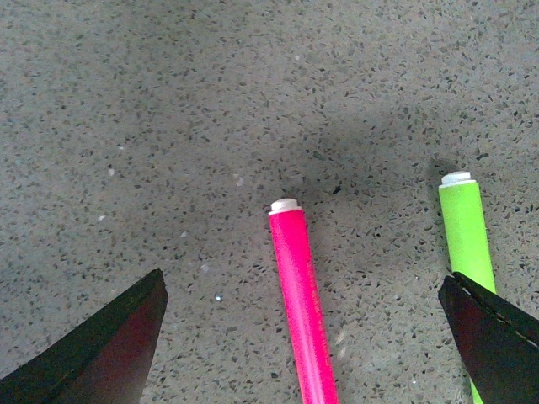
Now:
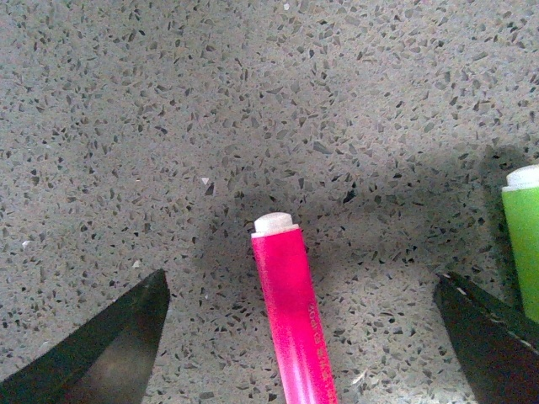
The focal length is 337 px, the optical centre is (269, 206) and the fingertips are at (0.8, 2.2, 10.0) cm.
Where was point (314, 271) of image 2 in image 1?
[311, 241]
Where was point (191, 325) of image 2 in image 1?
[222, 278]
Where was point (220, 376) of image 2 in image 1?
[242, 315]
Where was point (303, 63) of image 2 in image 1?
[308, 97]
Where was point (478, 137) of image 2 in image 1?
[425, 152]
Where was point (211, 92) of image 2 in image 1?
[243, 114]
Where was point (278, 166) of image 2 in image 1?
[288, 167]
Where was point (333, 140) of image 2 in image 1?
[326, 151]
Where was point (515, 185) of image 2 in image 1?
[447, 183]
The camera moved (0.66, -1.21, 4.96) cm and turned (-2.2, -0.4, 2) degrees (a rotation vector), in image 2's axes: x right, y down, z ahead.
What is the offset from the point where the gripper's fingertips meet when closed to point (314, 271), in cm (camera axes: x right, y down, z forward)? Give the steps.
In image 1: (311, 241)
Lens distortion: small
Without the rotation = (311, 241) rotated by (2.2, 0.4, -2) degrees = (314, 226)
Disparity in y = 226 - 271 = -45 px
Pixels from centre = 226 - 206 = 20 px
Depth = (focal length * move down - pixels from centre * move ahead) / disparity = (337 * (-1.21) - 20 * 4.96) / (-45) = (-407.77 - 99.2) / (-45) = -506.97 / (-45) = 11.3 cm
Right of the camera = (x - centre x) * depth / focal length = (314 - 269) * 11.3 / 337 = 1.5 cm
Down from the camera = (y - centre y) * depth / focal length = (271 - 206) * 11.3 / 337 = 2.2 cm
From the fingertips = (right, down, depth) - fingertips = (1.5, 2.2, 11.3) - (0.8, 2.2, 10.0) = (0.7, 0.0, 1.3) cm
Would closing now pinch that exact spot? maybe
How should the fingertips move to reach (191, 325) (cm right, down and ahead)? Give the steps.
In image 1: (222, 278)
Lens distortion: small
Without the rotation = (222, 278) rotated by (2.2, 0.4, -2) degrees = (227, 266)
Disparity in y = 266 - 325 = -59 px
Pixels from centre = 266 - 206 = 60 px
Depth = (focal length * move down - pixels from centre * move ahead) / disparity = (337 * (-1.21) - 60 * 4.96) / (-59) = (-407.77 - 297.6) / (-59) = -705.37 / (-59) = 12.0 cm
Right of the camera = (x - centre x) * depth / focal length = (191 - 269) * 12.0 / 337 = -2.8 cm
Down from the camera = (y - centre y) * depth / focal length = (325 - 206) * 12.0 / 337 = 4.2 cm
From the fingertips = (right, down, depth) - fingertips = (-2.8, 4.2, 12.0) - (0.8, 2.2, 10.0) = (-3.6, 2.0, 2.0) cm
Would closing now pinch that exact spot? no
